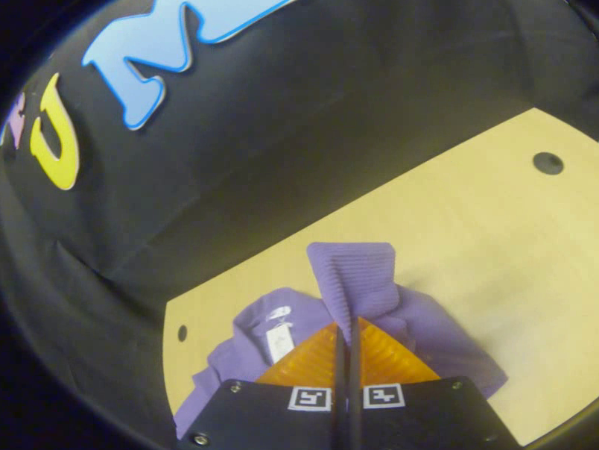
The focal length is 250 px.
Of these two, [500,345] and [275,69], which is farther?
[275,69]

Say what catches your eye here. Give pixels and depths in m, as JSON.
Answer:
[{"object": "table", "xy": [538, 260], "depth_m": 0.180}]

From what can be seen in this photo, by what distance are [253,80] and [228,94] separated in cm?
4.3

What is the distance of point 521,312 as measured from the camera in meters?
0.165

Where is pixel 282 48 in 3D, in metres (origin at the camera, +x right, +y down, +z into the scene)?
(-0.039, -0.270, 0.243)

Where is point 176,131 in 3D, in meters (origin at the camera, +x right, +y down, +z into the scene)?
(-0.214, -0.170, 0.334)

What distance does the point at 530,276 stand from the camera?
0.180m

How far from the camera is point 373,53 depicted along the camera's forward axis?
0.828 ft

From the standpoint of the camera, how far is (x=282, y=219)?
1.619ft

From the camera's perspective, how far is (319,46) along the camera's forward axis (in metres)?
0.243

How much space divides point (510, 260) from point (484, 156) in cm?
23.7

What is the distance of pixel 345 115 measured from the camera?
1.081 ft

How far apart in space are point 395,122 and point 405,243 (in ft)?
0.755

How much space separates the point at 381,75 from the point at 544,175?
0.321 m

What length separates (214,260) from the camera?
574mm

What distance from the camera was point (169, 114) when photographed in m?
0.311

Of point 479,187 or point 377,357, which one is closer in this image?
point 377,357

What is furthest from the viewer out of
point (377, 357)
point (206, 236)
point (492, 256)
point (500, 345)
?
point (206, 236)
